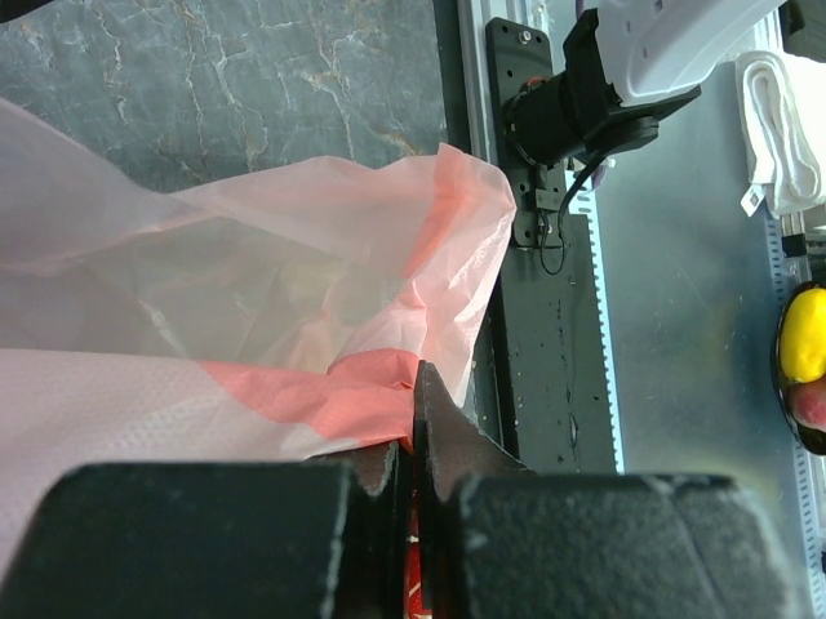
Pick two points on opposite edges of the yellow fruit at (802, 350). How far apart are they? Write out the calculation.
Actual span ≈ 10.7 cm
Endpoints: (802, 293), (802, 382)
Span in pixels = 382 − 293 = 89 px
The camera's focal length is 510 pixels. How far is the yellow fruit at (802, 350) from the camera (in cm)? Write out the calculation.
Depth = focal length × actual span ÷ span in pixels = 510 × 10.7 ÷ 89 = 61.3 cm
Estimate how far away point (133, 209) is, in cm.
28.3
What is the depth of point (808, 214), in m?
0.689
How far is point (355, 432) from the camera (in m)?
0.093
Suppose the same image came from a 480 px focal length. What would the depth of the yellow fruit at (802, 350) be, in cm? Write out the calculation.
Depth = focal length × actual span ÷ span in pixels = 480 × 10.7 ÷ 89 = 57.7 cm
